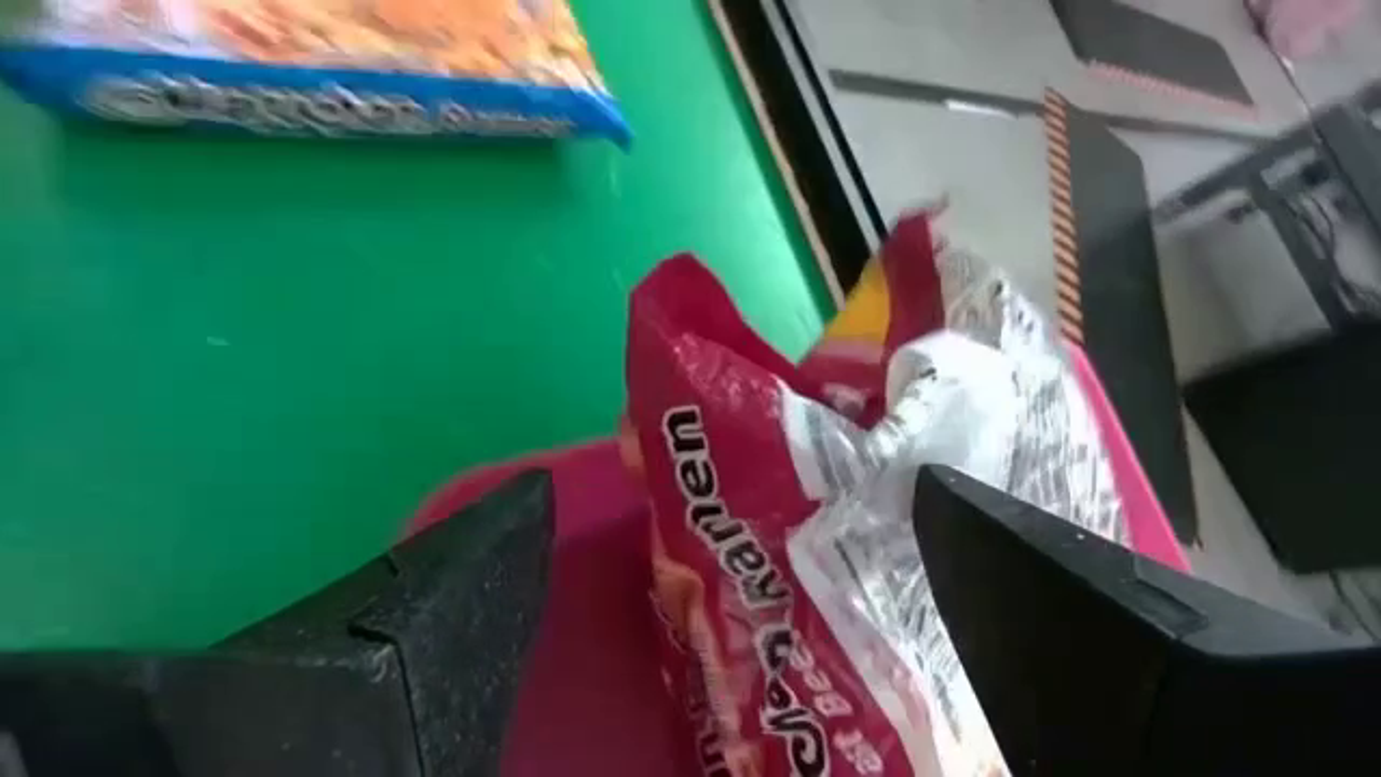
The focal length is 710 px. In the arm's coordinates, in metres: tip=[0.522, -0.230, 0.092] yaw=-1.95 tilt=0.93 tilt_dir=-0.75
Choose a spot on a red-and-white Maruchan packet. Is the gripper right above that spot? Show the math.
Red-and-white Maruchan packet: at (788, 715)
Going straight down, the gripper lands at: (754, 501)
Gap right in the image ≈ 0.011 m
Gap up in the image ≈ -0.029 m
Image right, in the arm's axes = (cos(yaw), sin(yaw)) = (cos(-1.95), sin(-1.95)) = (-0.370, -0.929)
Image up, in the arm's axes = (-sin(yaw), cos(yaw)) = (0.929, -0.370)
Move = gap right × image right + gap up × image up = 0.011 × (-0.370, -0.929) + (-0.029) × (0.929, -0.370) = (-0.031, 0.001) m
New position = tip + move = (0.522, -0.230) + (-0.031, 0.001) = (0.491, -0.229) m
Distance to move = √((-0.031)² + 0.001²) = 0.031 m
Lined up (within 0.02 m)? 0.031 ≥ 0.02, so no
